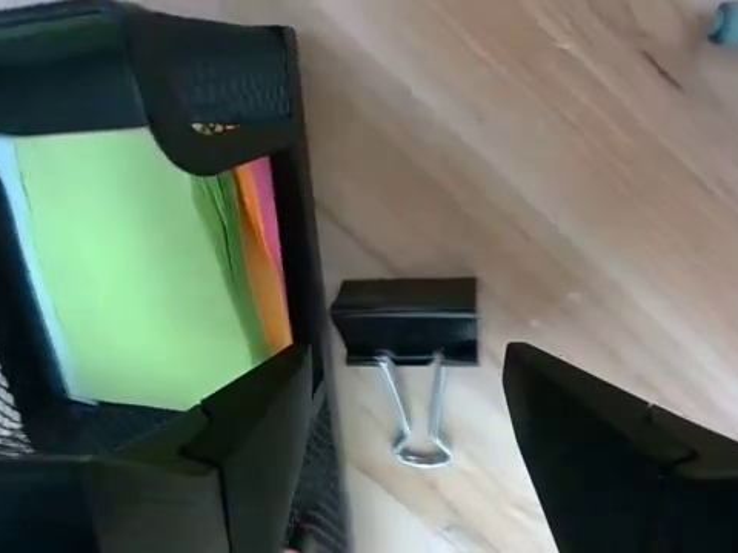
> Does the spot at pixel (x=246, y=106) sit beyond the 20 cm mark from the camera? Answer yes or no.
no
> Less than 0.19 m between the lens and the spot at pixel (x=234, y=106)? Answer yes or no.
yes
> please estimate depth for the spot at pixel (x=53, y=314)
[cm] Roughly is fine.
I'd estimate 13 cm.
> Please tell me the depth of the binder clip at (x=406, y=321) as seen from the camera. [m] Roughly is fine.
Its depth is about 0.12 m.
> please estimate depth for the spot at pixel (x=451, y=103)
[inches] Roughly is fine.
The depth is 4 in.
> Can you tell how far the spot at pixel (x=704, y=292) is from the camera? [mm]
I'd say 106 mm.
